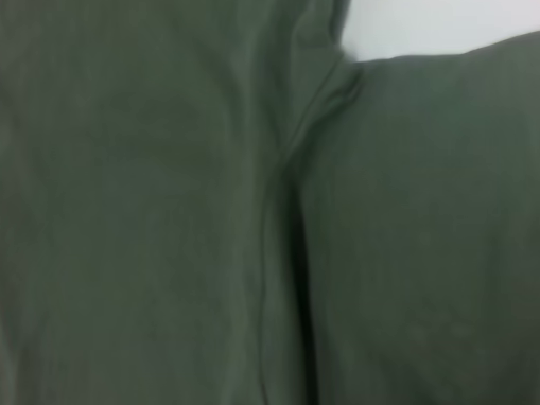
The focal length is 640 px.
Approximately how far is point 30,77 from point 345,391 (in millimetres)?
234

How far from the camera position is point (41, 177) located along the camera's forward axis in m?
0.312

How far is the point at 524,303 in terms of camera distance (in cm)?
19.7

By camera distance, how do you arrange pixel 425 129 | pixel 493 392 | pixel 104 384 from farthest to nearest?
1. pixel 104 384
2. pixel 425 129
3. pixel 493 392

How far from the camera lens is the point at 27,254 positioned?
0.985 feet

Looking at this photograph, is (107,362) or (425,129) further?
(107,362)

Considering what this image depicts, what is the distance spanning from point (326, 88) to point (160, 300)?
10.7 cm

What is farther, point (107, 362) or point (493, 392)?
point (107, 362)

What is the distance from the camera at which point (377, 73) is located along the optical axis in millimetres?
243

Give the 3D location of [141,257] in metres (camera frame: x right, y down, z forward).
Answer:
(-0.054, 0.023, 0.271)

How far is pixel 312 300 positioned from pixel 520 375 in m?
0.071

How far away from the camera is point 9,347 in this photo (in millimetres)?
289

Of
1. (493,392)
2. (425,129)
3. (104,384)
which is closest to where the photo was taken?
(493,392)

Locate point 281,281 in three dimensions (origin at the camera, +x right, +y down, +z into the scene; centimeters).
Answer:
(0.4, 2.9, 23.3)

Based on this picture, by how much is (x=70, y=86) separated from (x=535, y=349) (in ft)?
0.800

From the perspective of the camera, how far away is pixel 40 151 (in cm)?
31.8

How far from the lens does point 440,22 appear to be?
0.785 ft

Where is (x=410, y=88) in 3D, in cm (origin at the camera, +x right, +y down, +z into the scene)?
(5.1, -4.2, 23.5)

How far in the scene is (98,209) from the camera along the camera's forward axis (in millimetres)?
289

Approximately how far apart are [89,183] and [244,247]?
9.2 centimetres

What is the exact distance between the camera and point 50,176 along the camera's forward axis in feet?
1.015

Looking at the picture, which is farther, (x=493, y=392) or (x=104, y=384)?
(x=104, y=384)

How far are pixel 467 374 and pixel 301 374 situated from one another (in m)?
0.055
